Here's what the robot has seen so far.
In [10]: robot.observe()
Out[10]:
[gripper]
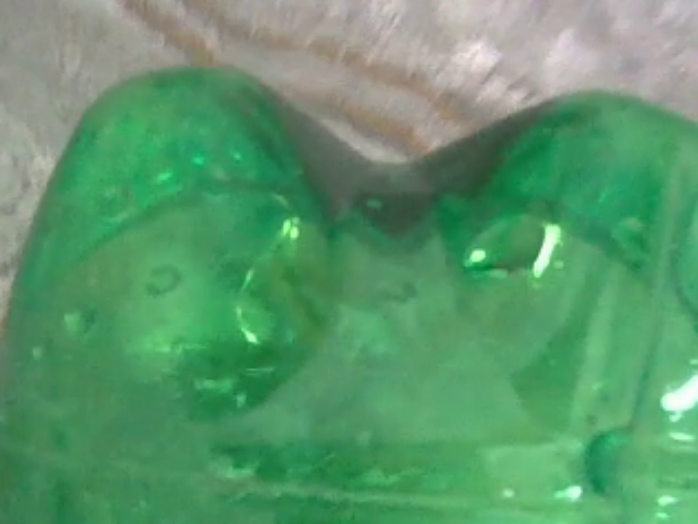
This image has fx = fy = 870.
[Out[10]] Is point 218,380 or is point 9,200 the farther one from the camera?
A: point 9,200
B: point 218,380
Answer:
A: point 9,200
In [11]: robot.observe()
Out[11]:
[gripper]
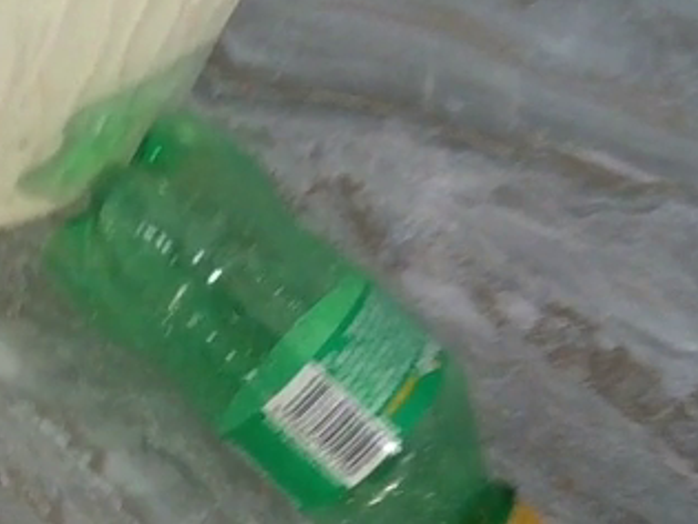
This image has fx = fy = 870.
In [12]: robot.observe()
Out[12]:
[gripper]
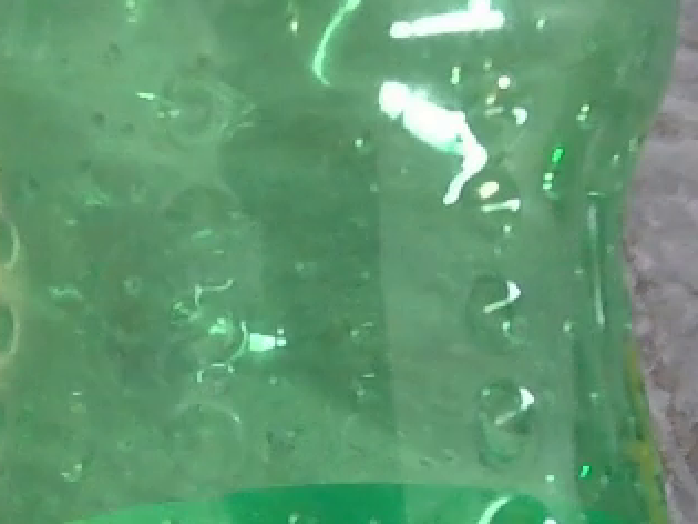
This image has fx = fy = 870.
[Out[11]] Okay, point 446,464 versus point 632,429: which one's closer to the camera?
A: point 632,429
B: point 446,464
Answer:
B: point 446,464
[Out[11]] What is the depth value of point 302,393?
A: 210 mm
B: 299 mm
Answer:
A: 210 mm
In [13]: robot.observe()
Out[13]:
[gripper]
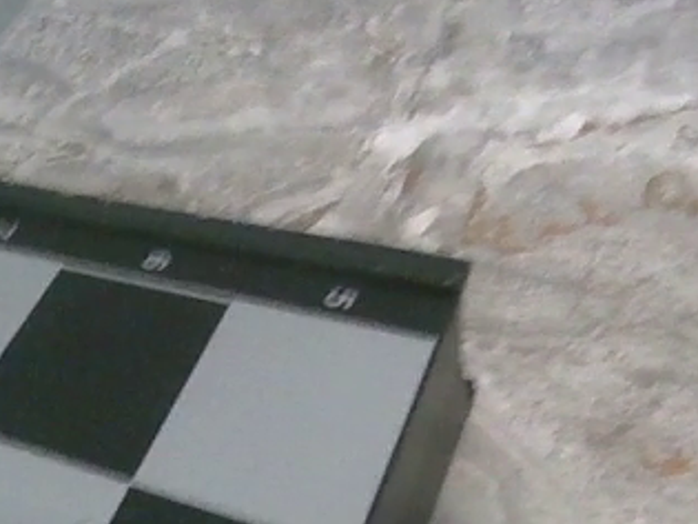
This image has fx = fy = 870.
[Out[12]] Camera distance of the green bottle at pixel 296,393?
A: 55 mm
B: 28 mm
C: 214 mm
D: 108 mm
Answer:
A: 55 mm
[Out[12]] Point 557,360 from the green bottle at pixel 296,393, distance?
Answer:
19 mm.
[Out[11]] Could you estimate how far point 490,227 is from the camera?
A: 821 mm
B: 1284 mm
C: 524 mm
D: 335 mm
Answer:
D: 335 mm
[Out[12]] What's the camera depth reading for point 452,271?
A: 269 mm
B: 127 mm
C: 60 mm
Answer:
C: 60 mm
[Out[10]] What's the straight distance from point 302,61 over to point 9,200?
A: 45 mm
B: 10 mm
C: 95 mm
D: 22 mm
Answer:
A: 45 mm
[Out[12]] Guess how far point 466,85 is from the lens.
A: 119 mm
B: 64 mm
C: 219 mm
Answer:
B: 64 mm
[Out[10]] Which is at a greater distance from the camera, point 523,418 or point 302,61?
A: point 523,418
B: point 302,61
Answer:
B: point 302,61
